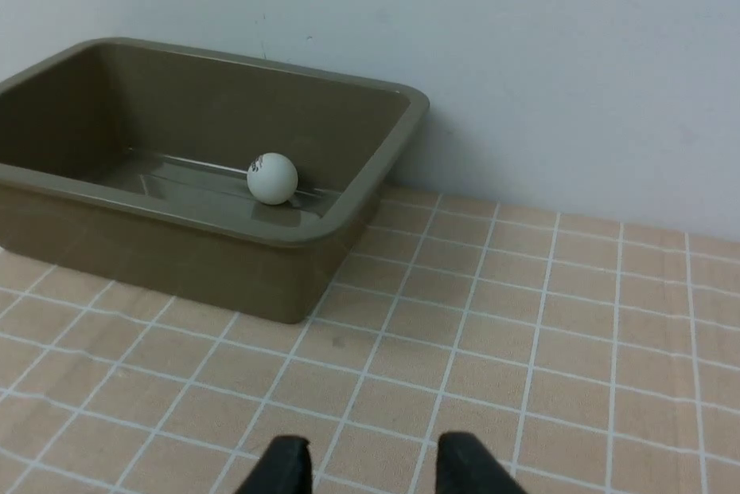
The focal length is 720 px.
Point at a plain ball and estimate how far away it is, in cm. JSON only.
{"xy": [270, 172], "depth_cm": 55.4}
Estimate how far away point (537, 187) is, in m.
0.58
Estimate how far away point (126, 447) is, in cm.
38.8
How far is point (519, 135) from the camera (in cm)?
56.1
